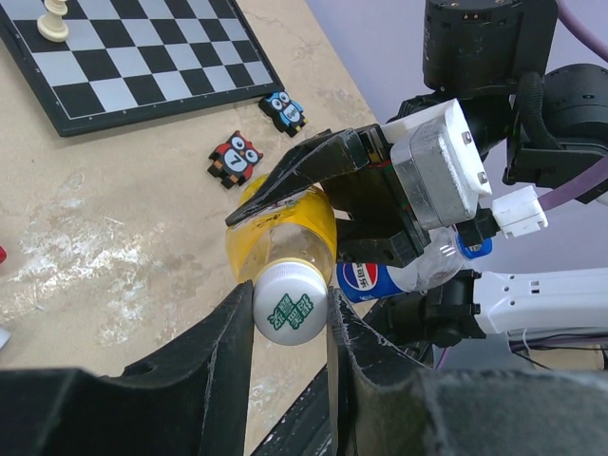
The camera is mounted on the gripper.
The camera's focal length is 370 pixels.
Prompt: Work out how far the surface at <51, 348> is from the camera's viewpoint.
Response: 30.8 centimeters

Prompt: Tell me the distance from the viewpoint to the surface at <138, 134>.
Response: 41.2 centimeters

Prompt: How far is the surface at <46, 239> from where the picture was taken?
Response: 32.9 centimeters

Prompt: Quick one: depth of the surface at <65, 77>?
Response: 36.1 centimeters

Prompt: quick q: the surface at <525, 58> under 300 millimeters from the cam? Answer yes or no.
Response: yes

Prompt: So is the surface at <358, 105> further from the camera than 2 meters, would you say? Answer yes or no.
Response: no

